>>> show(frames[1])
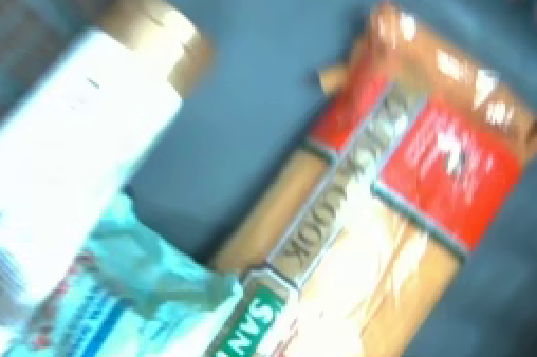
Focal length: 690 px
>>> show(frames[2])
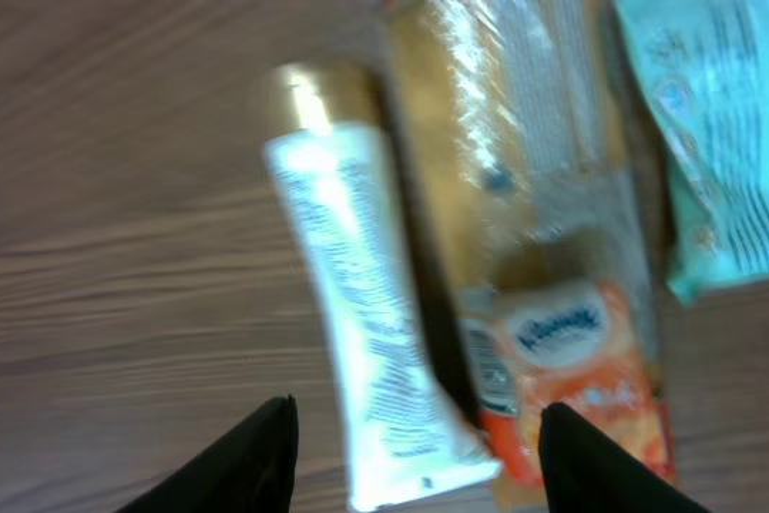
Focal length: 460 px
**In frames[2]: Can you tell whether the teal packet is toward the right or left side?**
Right

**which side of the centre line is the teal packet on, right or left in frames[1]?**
Left

